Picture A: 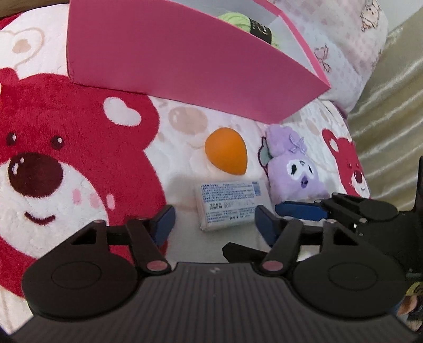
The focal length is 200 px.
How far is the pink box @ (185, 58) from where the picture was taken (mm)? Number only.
152
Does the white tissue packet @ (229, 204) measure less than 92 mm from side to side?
Yes
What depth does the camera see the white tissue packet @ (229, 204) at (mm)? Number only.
171
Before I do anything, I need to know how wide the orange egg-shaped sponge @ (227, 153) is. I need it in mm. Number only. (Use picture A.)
43
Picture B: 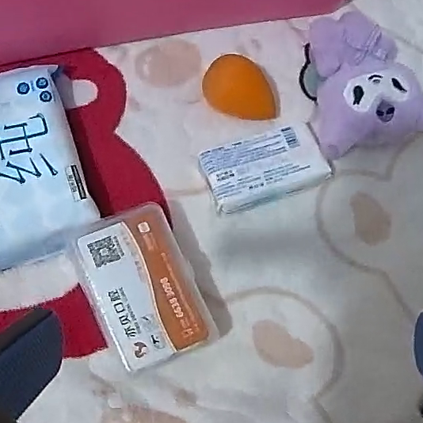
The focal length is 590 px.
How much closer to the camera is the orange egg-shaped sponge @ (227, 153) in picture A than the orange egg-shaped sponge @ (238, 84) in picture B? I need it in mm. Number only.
196
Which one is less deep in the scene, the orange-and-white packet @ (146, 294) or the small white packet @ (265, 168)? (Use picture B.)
orange-and-white packet
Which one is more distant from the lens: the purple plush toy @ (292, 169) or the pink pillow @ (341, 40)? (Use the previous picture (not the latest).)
pink pillow
